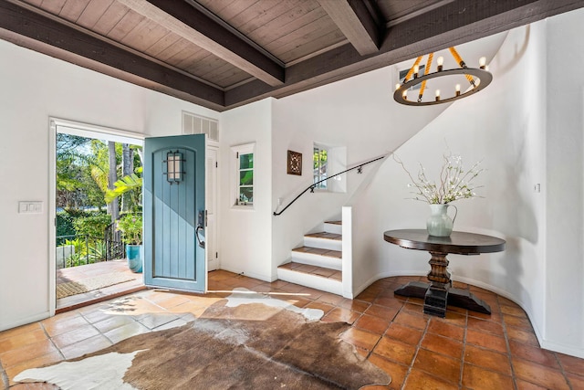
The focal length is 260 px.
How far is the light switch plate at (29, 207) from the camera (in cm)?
256.4
